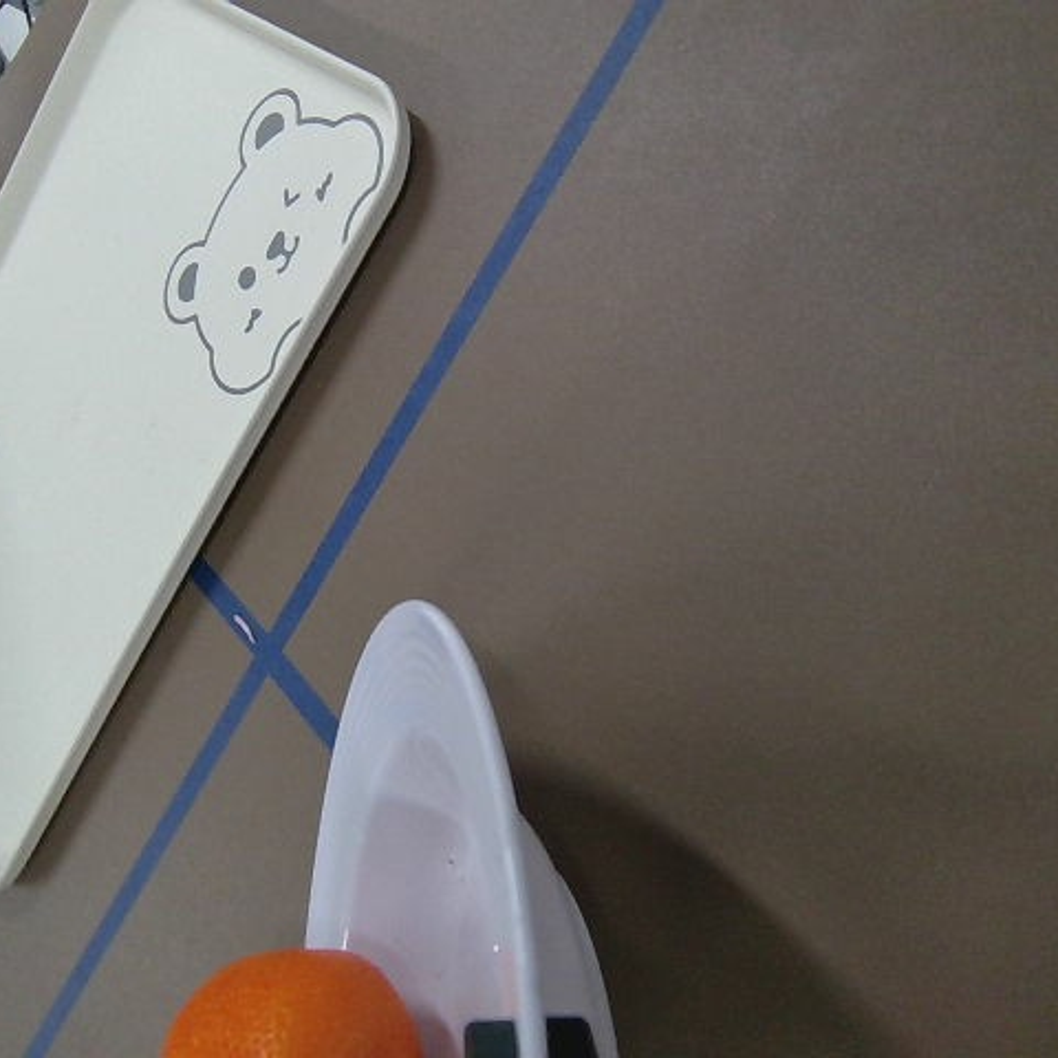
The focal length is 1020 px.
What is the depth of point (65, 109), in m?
0.52
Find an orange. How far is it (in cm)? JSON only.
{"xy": [276, 1003], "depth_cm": 21.7}
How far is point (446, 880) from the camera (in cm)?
25.6
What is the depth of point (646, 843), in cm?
26.0
